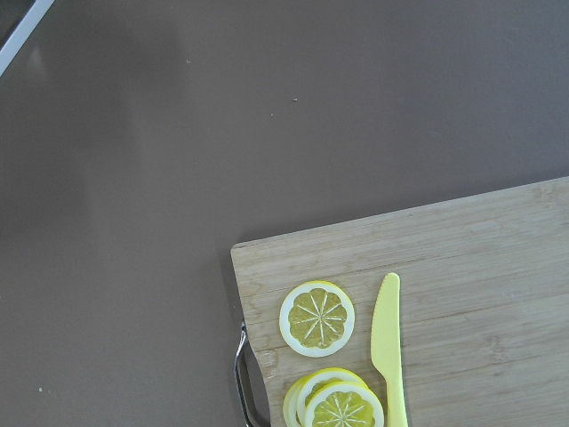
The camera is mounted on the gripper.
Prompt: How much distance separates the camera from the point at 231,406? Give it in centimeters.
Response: That's 34.4 centimeters.

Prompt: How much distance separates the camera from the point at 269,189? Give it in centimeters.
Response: That's 33.6 centimeters.

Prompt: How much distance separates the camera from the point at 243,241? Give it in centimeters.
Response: That's 33.8 centimeters.

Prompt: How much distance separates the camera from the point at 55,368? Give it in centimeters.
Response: That's 34.6 centimeters.

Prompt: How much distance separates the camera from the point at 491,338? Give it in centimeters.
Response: That's 32.1 centimeters.

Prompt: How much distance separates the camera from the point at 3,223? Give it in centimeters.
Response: That's 34.2 centimeters.

